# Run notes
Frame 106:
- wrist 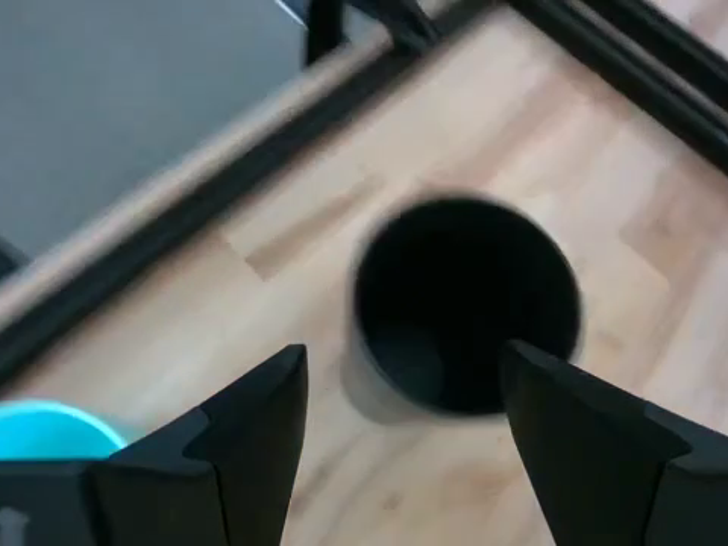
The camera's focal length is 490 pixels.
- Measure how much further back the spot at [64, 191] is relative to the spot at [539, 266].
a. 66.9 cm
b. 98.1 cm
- b.
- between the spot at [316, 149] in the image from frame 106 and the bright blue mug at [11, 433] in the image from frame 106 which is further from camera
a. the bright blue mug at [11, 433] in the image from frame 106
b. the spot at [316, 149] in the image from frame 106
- b.
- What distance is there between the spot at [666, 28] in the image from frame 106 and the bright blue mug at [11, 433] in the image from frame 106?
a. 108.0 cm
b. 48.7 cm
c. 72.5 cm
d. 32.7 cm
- b.
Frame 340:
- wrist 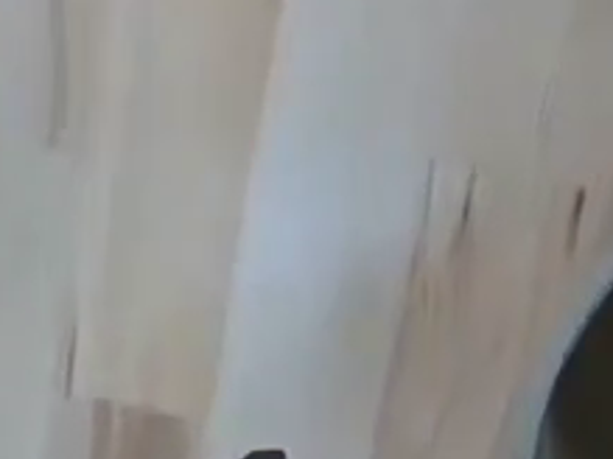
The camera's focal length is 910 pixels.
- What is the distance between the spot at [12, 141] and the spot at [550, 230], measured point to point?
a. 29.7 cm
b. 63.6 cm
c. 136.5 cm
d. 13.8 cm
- d.
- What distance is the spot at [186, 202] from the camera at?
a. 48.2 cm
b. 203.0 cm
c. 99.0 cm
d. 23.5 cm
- d.
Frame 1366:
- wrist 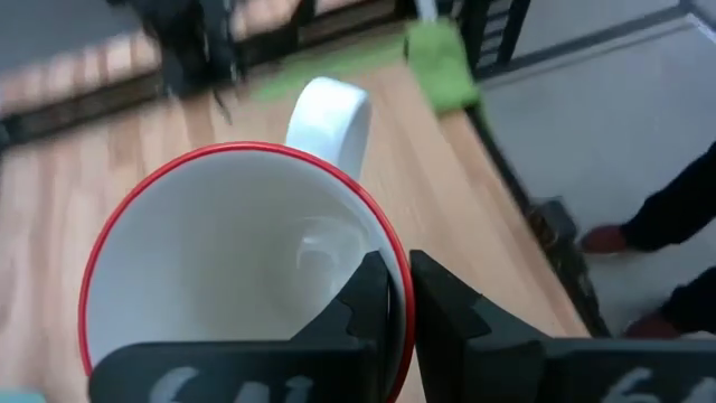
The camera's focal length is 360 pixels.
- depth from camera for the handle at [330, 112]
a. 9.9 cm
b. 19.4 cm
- a.
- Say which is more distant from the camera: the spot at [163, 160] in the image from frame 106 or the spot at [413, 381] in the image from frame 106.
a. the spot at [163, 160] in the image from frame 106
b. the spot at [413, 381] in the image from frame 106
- a.
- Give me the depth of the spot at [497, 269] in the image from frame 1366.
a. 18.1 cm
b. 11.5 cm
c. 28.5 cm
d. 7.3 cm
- c.
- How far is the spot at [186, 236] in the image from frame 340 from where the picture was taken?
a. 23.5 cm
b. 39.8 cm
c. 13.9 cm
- a.
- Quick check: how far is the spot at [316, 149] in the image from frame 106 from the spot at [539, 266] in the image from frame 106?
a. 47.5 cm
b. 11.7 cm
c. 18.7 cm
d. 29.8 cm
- c.
